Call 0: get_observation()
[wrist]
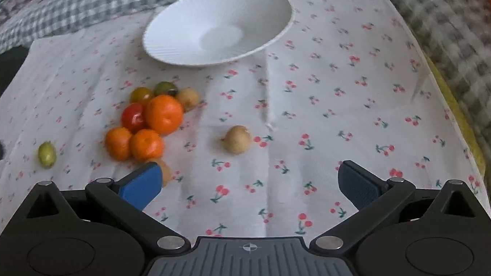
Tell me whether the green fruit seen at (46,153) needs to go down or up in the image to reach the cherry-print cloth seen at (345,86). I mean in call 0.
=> Up
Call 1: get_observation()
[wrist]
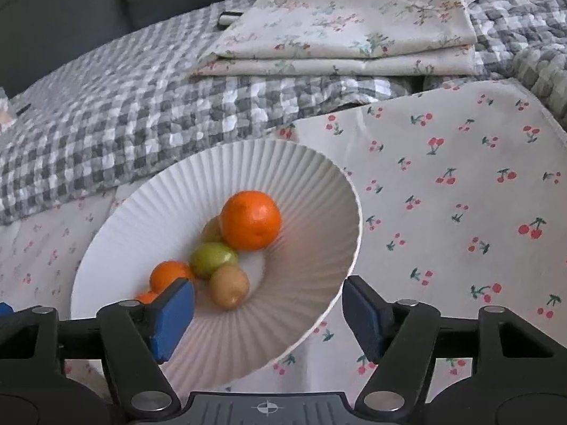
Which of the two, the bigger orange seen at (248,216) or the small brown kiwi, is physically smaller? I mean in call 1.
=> The small brown kiwi
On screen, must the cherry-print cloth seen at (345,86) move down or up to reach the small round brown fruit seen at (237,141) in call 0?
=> Down
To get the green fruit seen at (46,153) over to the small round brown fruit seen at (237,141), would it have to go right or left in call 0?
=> Right
